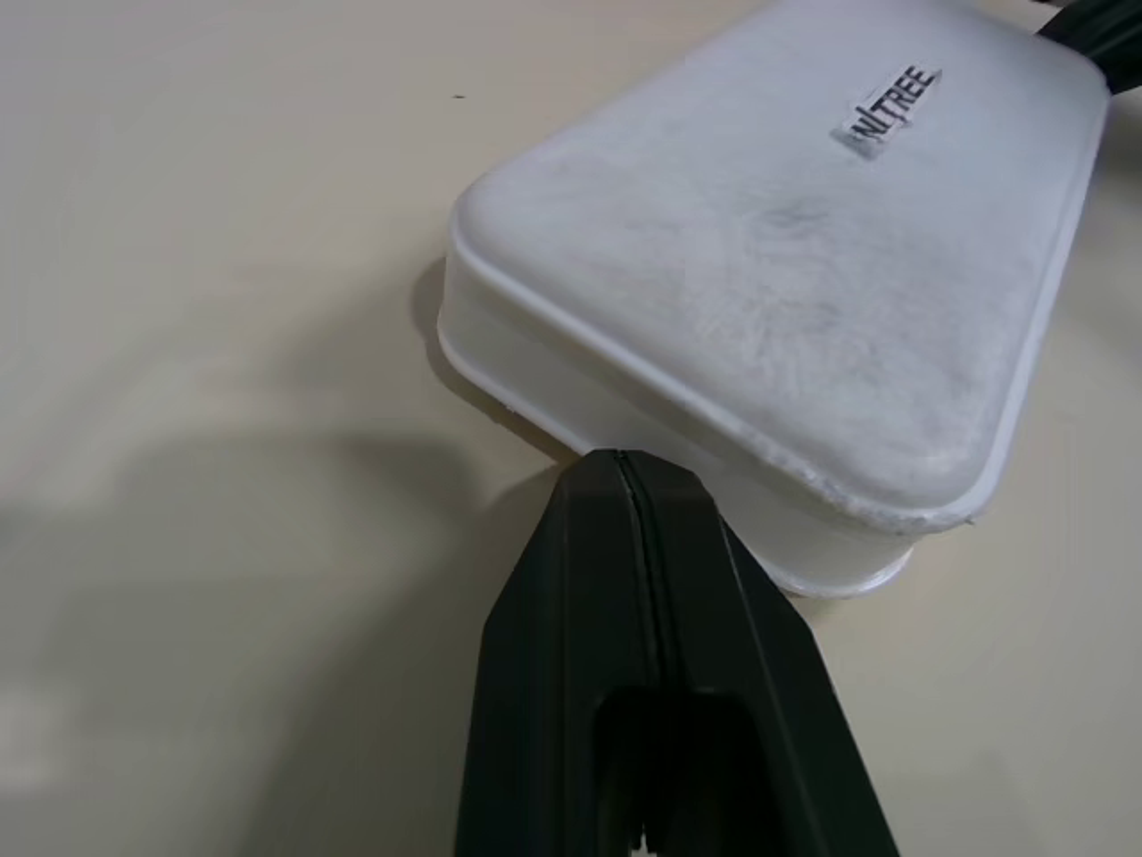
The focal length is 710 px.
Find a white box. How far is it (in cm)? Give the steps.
Location: (775, 275)
Edges: (483, 178), (1038, 347)
Apparent size = √((1038 - 483)² + (347 - 178)²) = 580 px
Actual size ≈ 8.8 cm
Depth = focal length × actual size / apparent size = 710 × 8.8 / 580 = 10.8 cm
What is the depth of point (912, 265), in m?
0.108
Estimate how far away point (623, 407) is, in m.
0.096
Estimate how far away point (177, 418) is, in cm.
11.2
